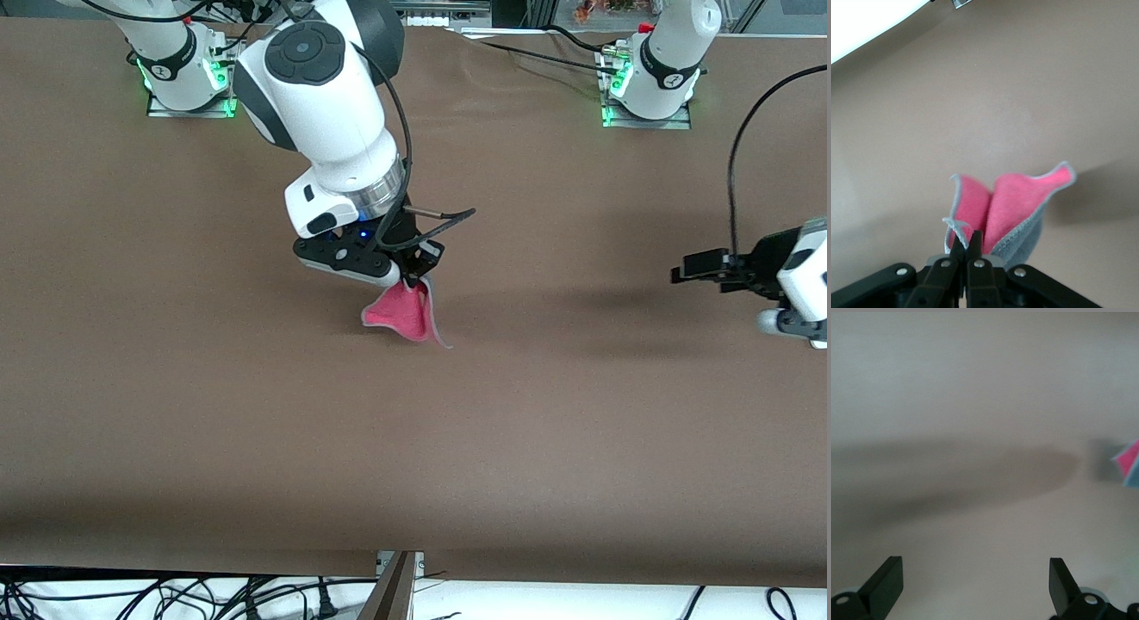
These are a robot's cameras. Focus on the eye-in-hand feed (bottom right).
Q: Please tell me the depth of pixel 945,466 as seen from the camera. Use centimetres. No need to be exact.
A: 44
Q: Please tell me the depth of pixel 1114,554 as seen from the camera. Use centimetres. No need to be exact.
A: 67
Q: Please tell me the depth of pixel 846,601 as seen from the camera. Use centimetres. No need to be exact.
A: 10
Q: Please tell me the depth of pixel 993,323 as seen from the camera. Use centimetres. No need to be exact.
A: 41
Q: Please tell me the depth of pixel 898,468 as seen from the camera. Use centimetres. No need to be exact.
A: 41
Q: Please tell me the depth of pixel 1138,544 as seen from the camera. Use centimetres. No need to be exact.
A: 70
